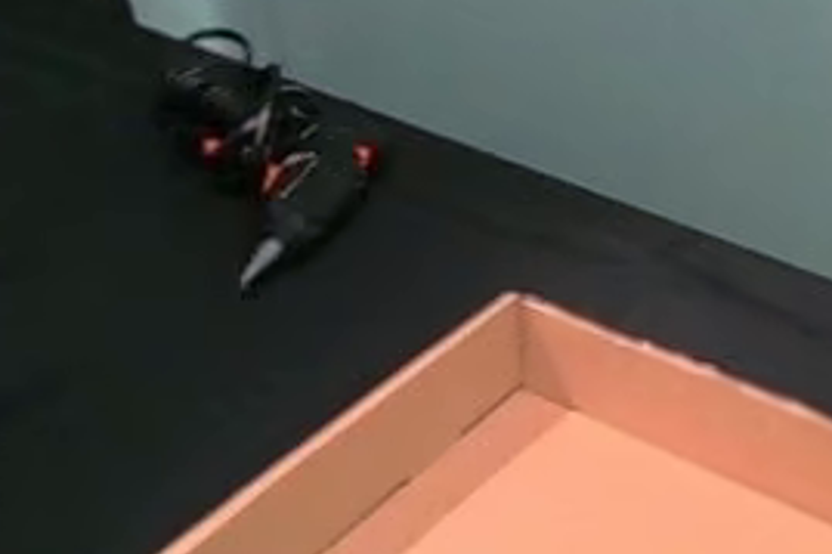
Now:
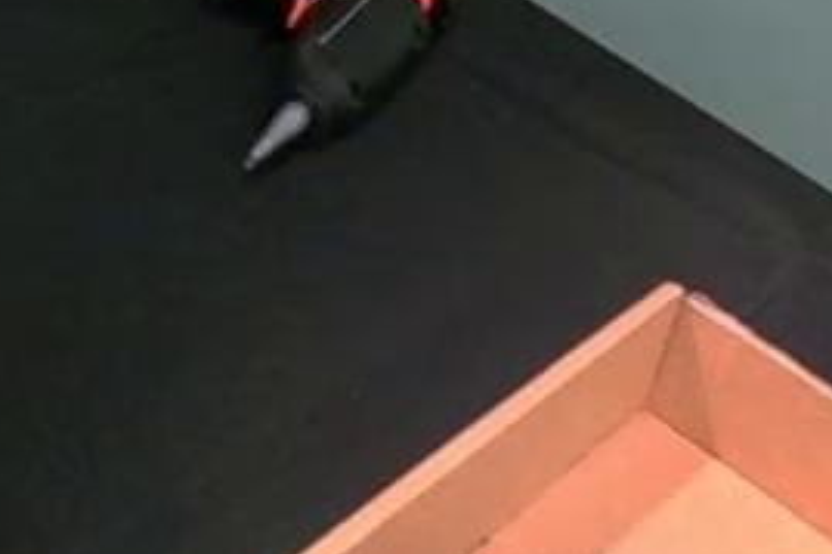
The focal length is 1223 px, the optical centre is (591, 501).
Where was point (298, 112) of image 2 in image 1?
[273, 244]
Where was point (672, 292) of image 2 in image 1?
[509, 297]
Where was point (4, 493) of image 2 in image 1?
[99, 502]
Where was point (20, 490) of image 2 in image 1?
[108, 499]
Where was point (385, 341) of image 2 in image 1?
[341, 378]
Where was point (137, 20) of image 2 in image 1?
[167, 210]
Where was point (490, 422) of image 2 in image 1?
[381, 394]
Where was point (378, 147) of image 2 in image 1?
[336, 258]
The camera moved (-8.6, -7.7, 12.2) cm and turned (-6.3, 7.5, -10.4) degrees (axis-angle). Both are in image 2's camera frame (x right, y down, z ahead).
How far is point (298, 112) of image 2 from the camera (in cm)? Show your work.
In image 1: (273, 244)
Lens distortion: small
Corrected for the turn = (273, 244) rotated by (6.3, -7.5, 10.4) degrees = (151, 13)
Parallax in x = 151 − 298 = -147 px
Pixels from centre = 151 − 591 = -440 px
Depth = (focal length × move right − pixels from centre × move ahead) / parallax = (1223 × (-8.6) − (-440) × 12.2) / (-147) = (-10517.8 − (-5368)) / (-147) = -5149.8 / (-147) = 35.0 cm
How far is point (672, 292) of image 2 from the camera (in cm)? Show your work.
In image 1: (509, 297)
Lens distortion: small
Corrected for the turn = (509, 297) rotated by (6.3, -7.5, 10.4) degrees = (395, 125)
Parallax in x = 395 − 672 = -277 px
Pixels from centre = 395 − 591 = -196 px
Depth = (focal length × move right − pixels from centre × move ahead) / parallax = (1223 × (-8.6) − (-196) × 12.2) / (-277) = (-10517.8 − (-2391.2)) / (-277) = -8126.6 / (-277) = 29.3 cm
